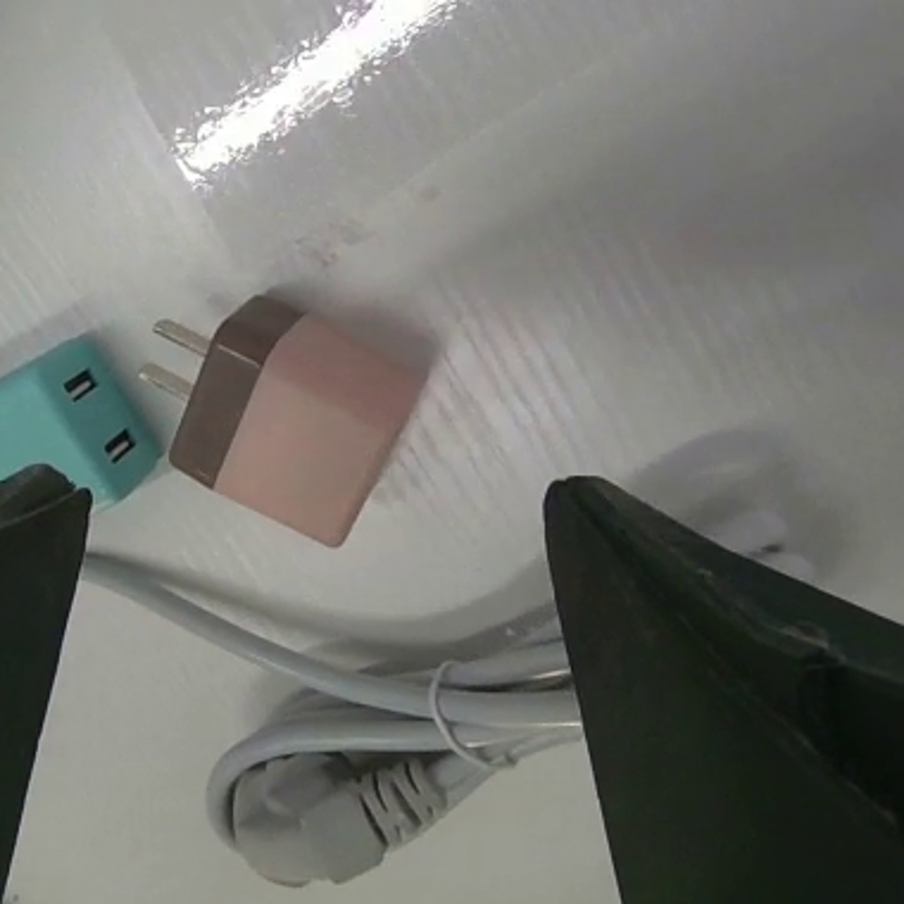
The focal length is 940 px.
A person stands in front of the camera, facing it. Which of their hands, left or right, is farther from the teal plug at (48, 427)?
left
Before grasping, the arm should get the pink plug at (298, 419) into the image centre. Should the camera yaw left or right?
left
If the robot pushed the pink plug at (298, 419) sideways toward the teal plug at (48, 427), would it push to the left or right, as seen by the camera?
left
